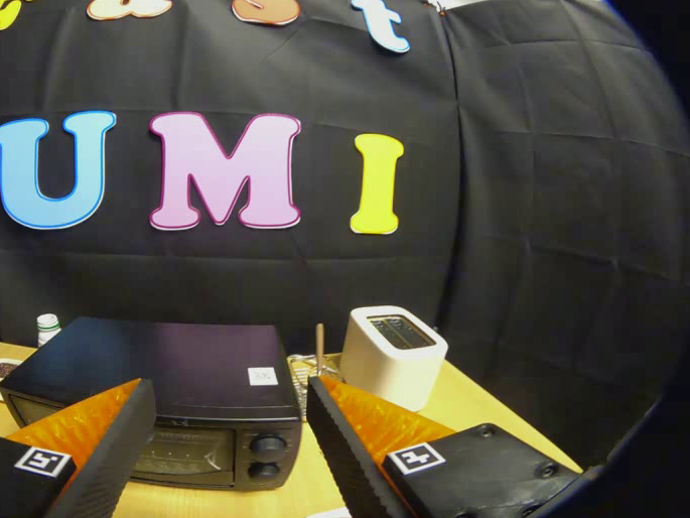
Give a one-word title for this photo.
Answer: Workbench
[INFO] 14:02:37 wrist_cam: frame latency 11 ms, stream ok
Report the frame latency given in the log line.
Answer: 11 ms
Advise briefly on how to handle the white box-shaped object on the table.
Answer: Grip its sides gently, keeping it upright
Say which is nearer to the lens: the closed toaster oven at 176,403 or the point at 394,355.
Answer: The closed toaster oven.
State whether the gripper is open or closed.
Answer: It is open
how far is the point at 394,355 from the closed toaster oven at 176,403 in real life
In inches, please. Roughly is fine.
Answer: 13 inches.
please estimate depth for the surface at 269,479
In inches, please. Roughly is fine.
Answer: 11 inches.
